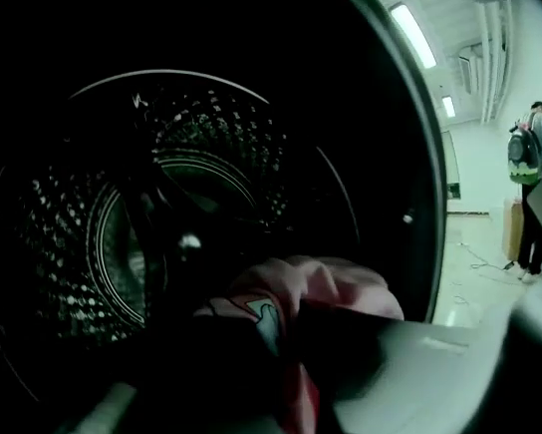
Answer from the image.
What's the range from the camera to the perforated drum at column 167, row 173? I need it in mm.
356 millimeters.
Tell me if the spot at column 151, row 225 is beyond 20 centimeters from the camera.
Yes.
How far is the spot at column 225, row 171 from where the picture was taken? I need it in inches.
17.7 inches.
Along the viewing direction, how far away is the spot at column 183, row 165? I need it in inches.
15.1 inches.
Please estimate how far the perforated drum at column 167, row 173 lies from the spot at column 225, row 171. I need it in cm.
16.4 centimeters.
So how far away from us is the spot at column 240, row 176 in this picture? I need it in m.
0.457 meters.
